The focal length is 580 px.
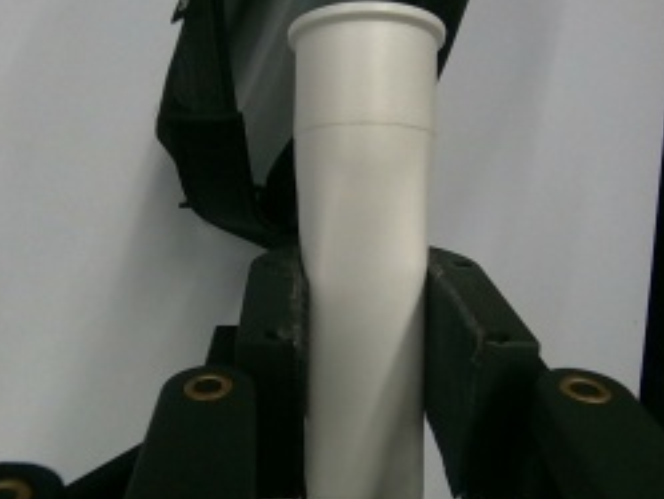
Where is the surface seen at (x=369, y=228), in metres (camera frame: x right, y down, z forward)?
(0.006, -0.003, 0.095)

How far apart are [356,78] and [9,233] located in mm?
175

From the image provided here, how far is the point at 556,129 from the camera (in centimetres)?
23.3

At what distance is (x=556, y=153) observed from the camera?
230 mm

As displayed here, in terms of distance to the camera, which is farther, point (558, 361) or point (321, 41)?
point (558, 361)

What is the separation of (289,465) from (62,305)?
0.157 metres

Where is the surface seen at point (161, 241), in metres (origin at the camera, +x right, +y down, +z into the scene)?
(-0.064, -0.003, 0.215)

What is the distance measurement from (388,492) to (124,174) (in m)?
0.172

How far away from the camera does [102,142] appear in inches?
8.94

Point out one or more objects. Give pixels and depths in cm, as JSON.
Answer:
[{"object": "white tube", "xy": [364, 284], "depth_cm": 9.4}]

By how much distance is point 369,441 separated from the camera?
0.093 m

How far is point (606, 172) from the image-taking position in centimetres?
22.9

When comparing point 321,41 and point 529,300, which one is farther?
point 529,300

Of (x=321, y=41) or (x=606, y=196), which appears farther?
(x=606, y=196)

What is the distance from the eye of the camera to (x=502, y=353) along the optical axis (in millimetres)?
75

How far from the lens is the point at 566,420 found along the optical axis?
0.066 metres

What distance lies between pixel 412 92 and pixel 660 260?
0.984ft

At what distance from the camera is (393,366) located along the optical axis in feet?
0.309
